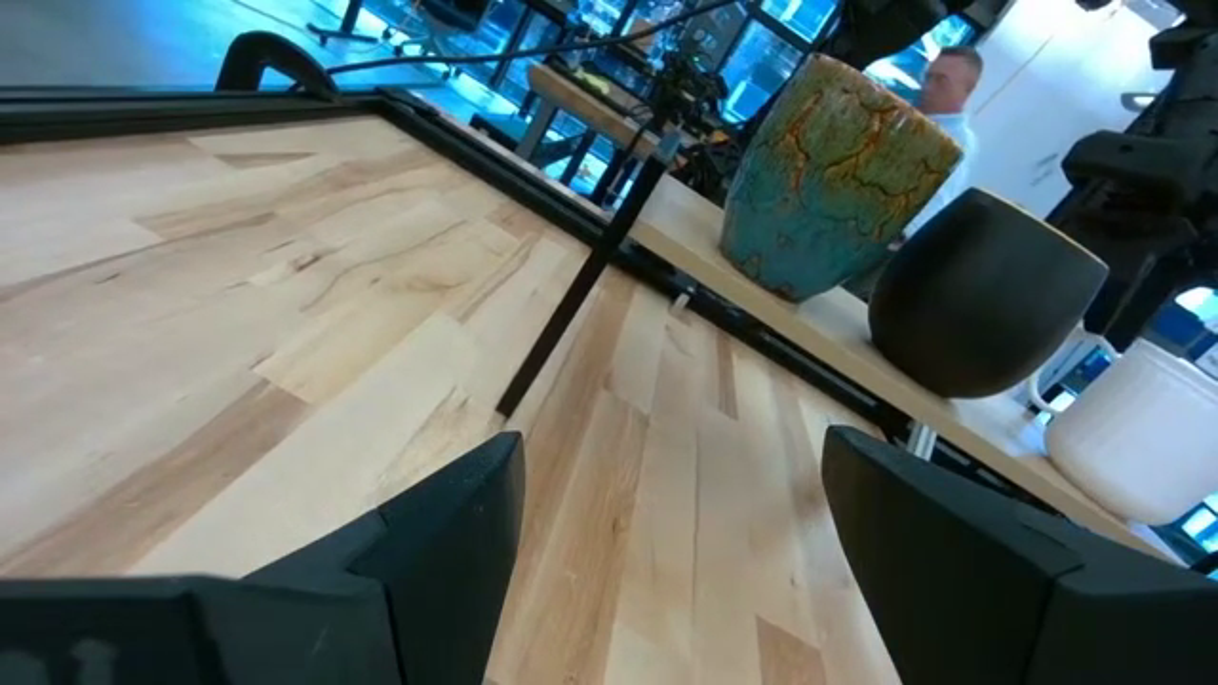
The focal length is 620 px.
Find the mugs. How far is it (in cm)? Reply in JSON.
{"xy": [981, 286], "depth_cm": 34.3}
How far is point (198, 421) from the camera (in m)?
0.26
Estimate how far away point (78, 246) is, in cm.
30.5
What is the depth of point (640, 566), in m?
0.34
